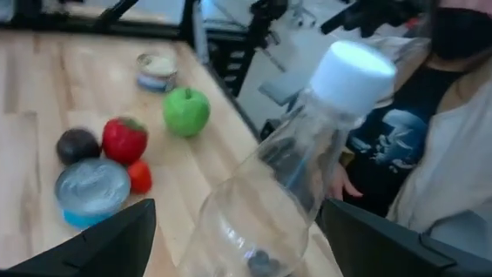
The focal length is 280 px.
[INFO] jaws-to-white cap translation: Right by 5.1 centimetres; up by 4.7 centimetres; forward by 3.2 centimetres.
[INFO] gripper lateral delta to the dark round fruit at (x=78, y=147): Left by 18.6 centimetres.
[INFO] the dark round fruit at (x=78, y=147) ahead of fingertips along the approach axis: 24.4 centimetres.
